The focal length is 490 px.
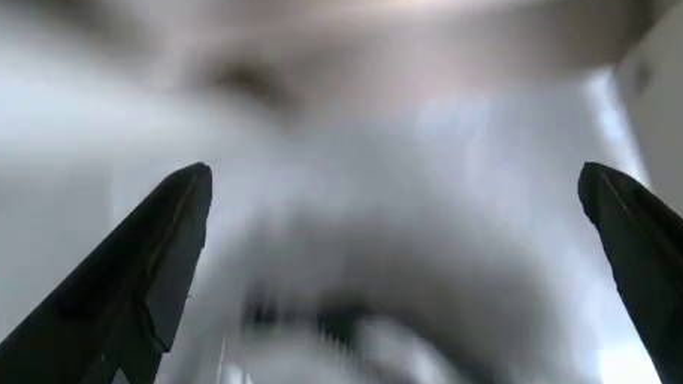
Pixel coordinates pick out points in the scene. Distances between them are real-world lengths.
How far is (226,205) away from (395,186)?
11.53 inches

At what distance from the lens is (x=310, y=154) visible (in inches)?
31.93

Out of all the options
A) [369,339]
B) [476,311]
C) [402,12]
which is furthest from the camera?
[476,311]

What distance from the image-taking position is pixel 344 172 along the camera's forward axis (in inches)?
31.29

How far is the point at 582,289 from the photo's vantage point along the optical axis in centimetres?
68.5

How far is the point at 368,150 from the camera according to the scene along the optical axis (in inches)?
30.91

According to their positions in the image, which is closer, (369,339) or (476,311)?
(369,339)

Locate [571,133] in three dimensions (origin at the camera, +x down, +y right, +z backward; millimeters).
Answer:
(-85, 336, -699)

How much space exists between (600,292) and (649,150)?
25.2 centimetres

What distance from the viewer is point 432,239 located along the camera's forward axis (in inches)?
29.59

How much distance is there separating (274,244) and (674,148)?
0.583 metres

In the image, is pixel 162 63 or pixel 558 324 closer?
pixel 162 63

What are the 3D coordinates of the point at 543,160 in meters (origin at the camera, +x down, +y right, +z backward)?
(-0.046, 0.298, -0.709)

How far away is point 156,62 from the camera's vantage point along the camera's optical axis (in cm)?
40.1

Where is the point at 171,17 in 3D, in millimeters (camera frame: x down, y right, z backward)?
(-136, -132, -383)

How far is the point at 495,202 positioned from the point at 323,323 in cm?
34.0

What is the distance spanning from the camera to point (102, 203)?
0.881 meters

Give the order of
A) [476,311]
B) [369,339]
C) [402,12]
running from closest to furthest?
[402,12]
[369,339]
[476,311]

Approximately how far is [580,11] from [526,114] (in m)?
0.173

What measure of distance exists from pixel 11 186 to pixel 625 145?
2.890ft

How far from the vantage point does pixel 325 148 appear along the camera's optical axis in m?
0.805

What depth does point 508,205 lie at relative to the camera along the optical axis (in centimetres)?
72.1
